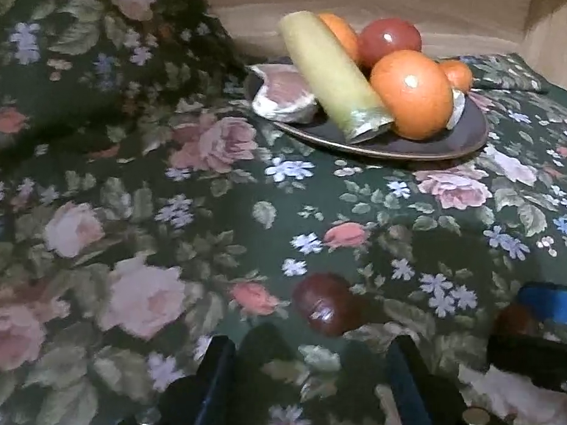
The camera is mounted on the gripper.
**What's the dark brown chestnut-like fruit located at (324, 300)'s width in mm?**
28 mm.

**What distance is the flower-patterned dark green cloth located at (77, 281) from the camera at in mm?**
147 mm.

**Report the depth value at the dark brown chestnut-like fruit located at (324, 300). Give it in mm.**
142 mm.

